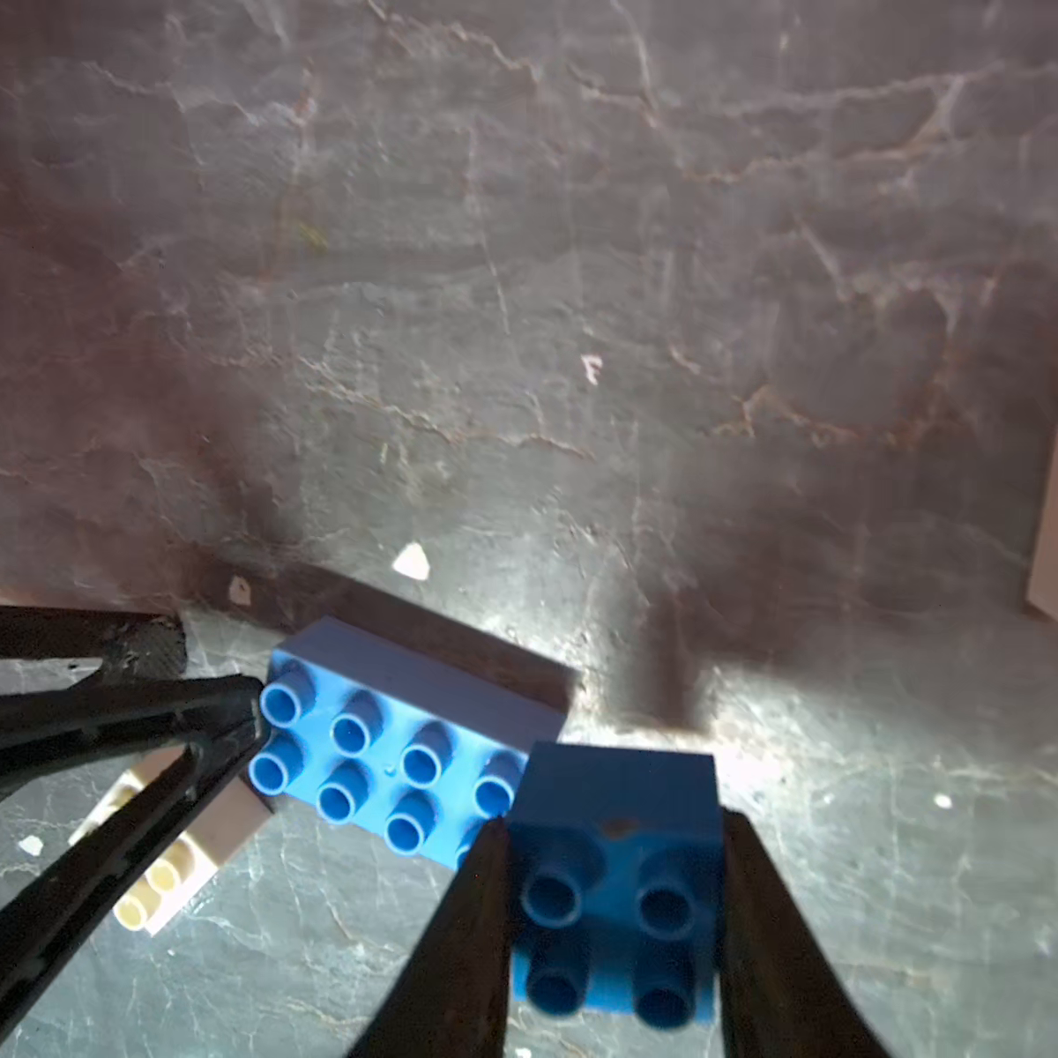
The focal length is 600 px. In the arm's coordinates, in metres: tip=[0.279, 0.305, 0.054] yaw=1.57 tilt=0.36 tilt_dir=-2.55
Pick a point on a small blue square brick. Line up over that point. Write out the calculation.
Small blue square brick: pixel (614, 907)
Spot straight below the gripper: (603, 858)
Gap right in the image ~ 0.003 m
Gap up in the image ~ -0.001 m
Image right, in the arm's axes = (cos(yaw), sin(yaw)) = (cos(1.57), sin(1.57)) = (0.001, 1.000)
Image up, in the arm's axes = (-sin(yaw), cos(yaw)) = (-1.000, 0.001)
Move = gap right * image right + gap up * image up = 0.003 * (0.001, 1.000) + (-0.001) * (-1.000, 0.001) = (0.001, 0.003) m
Goal = tip + move = (0.279, 0.305) + (0.001, 0.003) = (0.280, 0.308) m
Length of the move = sqrt(0.001**2 + 0.003**2) = 0.003 m
Lined up to begin with (within 0.02 m)? 0.003 < 0.02, so yes
